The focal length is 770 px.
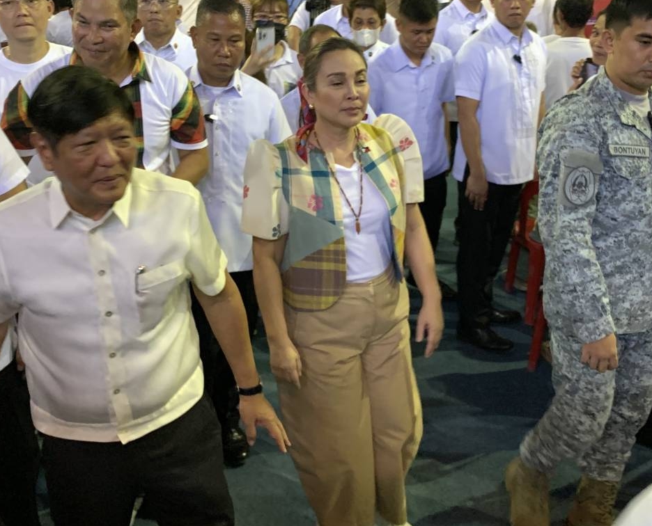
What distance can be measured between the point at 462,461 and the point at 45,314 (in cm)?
186

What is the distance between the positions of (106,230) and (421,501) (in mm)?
1665

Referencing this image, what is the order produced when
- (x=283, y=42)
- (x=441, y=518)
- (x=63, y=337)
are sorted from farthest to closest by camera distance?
(x=283, y=42), (x=441, y=518), (x=63, y=337)

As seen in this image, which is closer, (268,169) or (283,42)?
(268,169)

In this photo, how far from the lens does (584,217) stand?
2.08 metres

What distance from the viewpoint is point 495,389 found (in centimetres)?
344

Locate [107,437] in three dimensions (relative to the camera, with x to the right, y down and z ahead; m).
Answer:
(-0.47, 0.38, 1.68)

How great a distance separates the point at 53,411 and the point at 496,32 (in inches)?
104

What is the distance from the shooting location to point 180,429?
1.76m

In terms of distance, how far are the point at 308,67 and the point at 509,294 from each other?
255 centimetres

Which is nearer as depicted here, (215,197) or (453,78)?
(215,197)

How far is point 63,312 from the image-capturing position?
62.4 inches

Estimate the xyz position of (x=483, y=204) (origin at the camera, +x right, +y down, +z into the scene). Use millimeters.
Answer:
(745, -279, 3650)

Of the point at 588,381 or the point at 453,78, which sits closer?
the point at 588,381

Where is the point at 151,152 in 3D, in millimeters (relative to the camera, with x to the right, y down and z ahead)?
(-570, -363, 2512)

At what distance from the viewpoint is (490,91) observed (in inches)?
138

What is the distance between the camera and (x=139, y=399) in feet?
5.50

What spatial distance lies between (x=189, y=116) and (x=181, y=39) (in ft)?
6.51

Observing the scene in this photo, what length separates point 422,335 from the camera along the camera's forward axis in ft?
7.75

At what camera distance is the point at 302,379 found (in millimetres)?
2250

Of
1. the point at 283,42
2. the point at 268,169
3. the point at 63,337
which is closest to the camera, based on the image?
the point at 63,337

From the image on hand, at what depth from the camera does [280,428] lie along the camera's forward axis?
6.38 feet

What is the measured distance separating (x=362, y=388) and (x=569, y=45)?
2.61m
